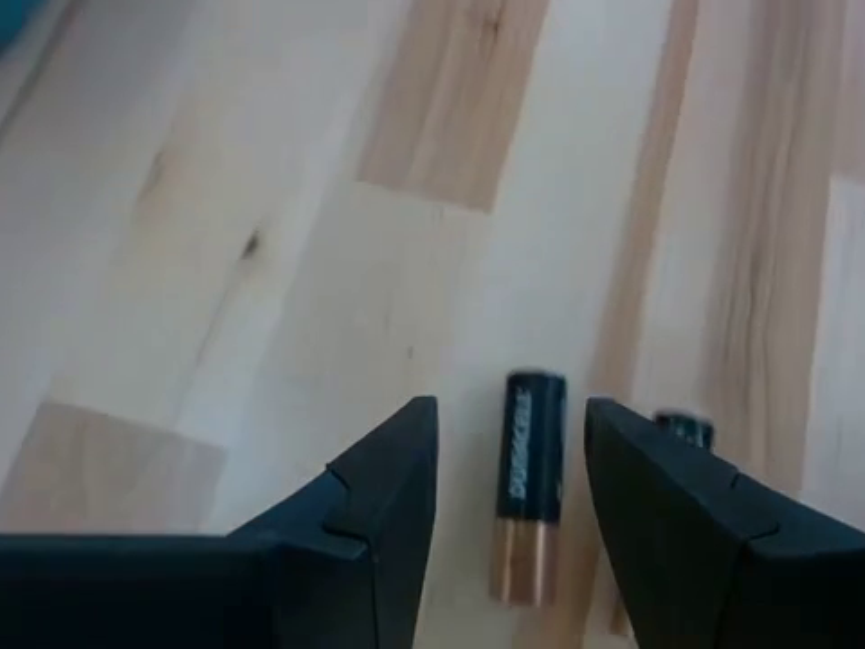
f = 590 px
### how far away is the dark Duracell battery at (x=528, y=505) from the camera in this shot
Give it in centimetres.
The camera is separated from the dark Duracell battery at (x=528, y=505) by 12.0 cm.

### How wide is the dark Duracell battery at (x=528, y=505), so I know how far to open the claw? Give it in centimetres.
A grasp on the dark Duracell battery at (x=528, y=505) requires a jaw opening of about 1.3 cm.

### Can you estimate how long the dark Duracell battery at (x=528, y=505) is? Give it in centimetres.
The estimated length of the dark Duracell battery at (x=528, y=505) is 4.8 cm.

